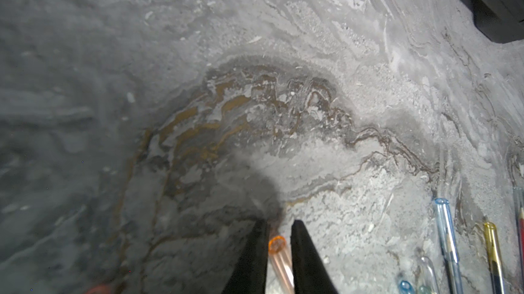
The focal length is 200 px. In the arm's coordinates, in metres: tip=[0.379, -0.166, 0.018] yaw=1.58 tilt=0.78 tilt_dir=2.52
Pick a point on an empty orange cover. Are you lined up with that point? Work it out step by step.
Empty orange cover: pixel (276, 245)
Where the gripper would land if it went straight down: (275, 230)
Gap right in the image ~ 0.001 m
Gap up in the image ~ -0.007 m
Image right, in the arm's axes = (cos(yaw), sin(yaw)) = (cos(1.58), sin(1.58)) = (-0.009, 1.000)
Image up, in the arm's axes = (-sin(yaw), cos(yaw)) = (-1.000, -0.009)
Move = gap right * image right + gap up * image up = 0.001 * (-0.009, 1.000) + (-0.007) * (-1.000, -0.009) = (0.007, 0.001) m
Target = tip + move = (0.379, -0.166) + (0.007, 0.001) = (0.386, -0.165) m
Length of the move = sqrt(0.007**2 + 0.001**2) = 0.007 m
Lined up (within 0.02 m)? 0.007 < 0.02, so yes
